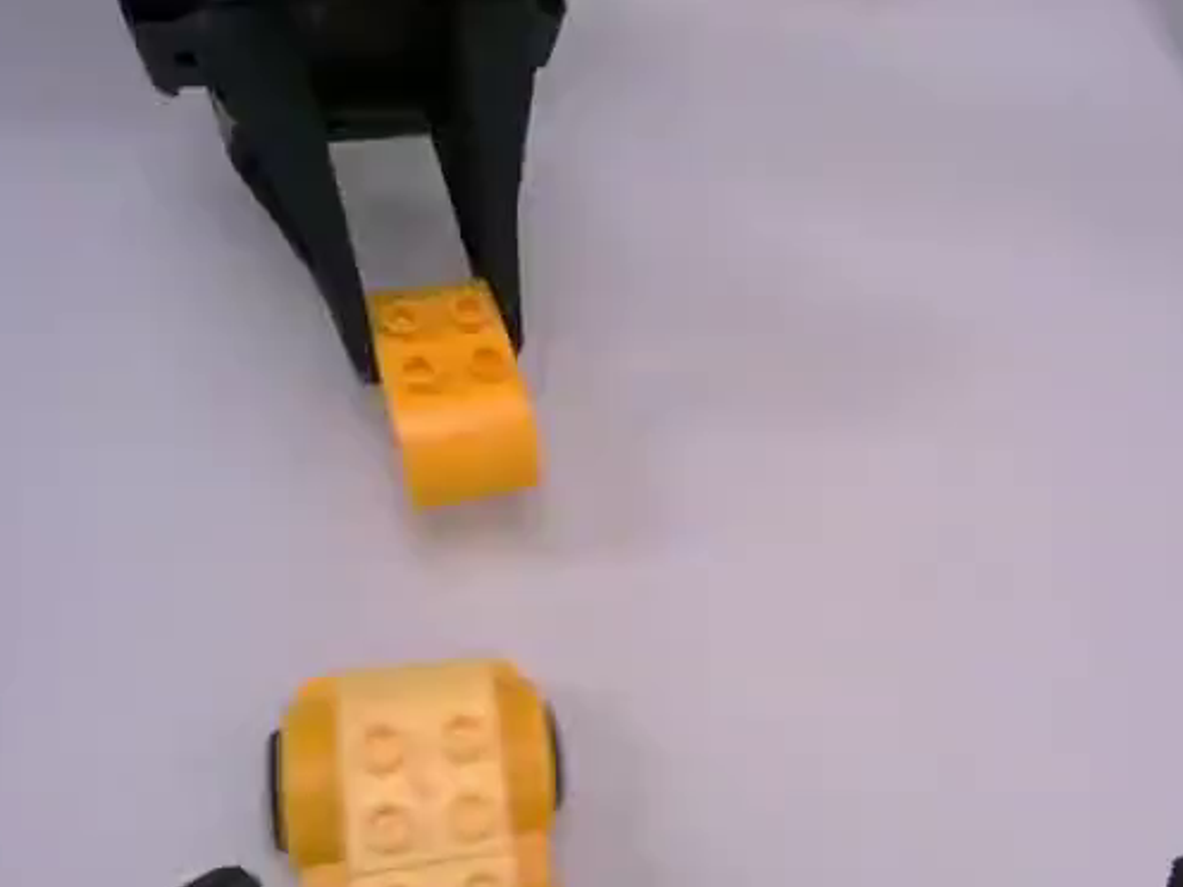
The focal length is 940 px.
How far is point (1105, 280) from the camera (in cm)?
38.7
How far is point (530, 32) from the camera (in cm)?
21.5
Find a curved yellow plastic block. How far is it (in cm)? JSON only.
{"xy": [456, 394], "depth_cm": 21.6}
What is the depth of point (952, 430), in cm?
32.5
